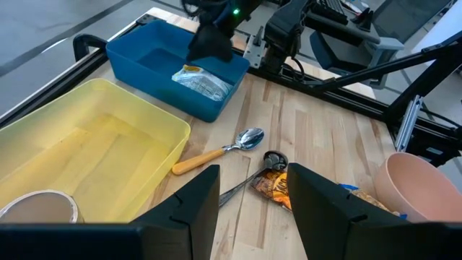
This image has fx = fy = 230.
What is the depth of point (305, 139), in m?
0.522
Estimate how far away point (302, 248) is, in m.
0.353
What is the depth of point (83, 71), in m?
0.455
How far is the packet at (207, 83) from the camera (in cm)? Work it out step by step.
Physical size ≈ 12.1 cm
Edges: (179, 70), (228, 94)
Size in the image = √((228 - 179)² + (94 - 70)²) = 55 px
Distance from the camera = focal length · physical size / size in the image = 230 · 12.1 / 55 = 50.6 cm
